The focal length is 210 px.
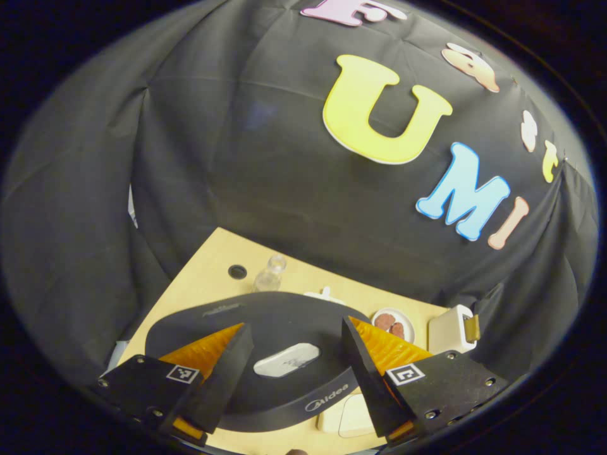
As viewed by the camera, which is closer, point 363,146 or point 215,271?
point 363,146

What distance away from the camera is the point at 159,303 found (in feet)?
1.324

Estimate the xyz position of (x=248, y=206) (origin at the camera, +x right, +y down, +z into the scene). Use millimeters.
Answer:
(-183, -78, 647)

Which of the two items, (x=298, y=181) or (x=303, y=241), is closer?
(x=298, y=181)

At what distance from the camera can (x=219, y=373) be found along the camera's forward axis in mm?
69

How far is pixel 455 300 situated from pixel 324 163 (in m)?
1.050

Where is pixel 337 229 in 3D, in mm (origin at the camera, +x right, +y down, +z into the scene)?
(114, 8, 658)

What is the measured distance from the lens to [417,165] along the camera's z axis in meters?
0.508

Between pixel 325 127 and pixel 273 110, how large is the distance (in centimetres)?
15.2

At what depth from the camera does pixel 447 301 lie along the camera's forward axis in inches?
32.05

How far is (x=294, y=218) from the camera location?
2.138 ft

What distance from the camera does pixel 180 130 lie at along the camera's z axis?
1.591ft

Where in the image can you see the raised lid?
[272,354]

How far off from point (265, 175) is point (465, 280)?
104.5 centimetres

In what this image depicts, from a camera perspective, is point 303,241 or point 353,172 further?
point 303,241

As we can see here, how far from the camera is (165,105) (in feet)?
1.363

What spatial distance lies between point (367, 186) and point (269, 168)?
295 millimetres

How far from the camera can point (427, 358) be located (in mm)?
66
